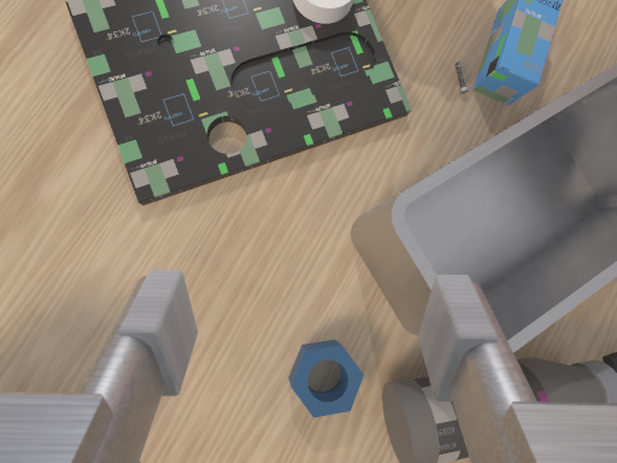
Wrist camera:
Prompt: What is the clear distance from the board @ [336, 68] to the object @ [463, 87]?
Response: 4 cm.

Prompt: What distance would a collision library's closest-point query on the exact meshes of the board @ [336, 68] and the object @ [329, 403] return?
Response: 12 cm.

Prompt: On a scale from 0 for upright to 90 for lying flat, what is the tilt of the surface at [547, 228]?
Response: 90 degrees.

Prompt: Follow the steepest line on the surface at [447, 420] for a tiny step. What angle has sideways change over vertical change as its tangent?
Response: 73 degrees.

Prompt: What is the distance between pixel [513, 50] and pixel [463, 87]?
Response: 4 cm.

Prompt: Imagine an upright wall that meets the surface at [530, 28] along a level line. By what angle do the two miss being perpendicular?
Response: 0 degrees.

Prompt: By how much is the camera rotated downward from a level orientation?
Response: 80 degrees.

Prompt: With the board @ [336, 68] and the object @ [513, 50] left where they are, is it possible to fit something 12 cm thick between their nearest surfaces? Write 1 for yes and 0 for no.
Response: 0

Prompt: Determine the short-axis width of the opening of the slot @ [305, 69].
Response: 4 cm.

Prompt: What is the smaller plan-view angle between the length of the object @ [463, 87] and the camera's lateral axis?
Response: 79 degrees.

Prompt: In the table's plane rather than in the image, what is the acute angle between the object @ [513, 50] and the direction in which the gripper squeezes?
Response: 71 degrees.

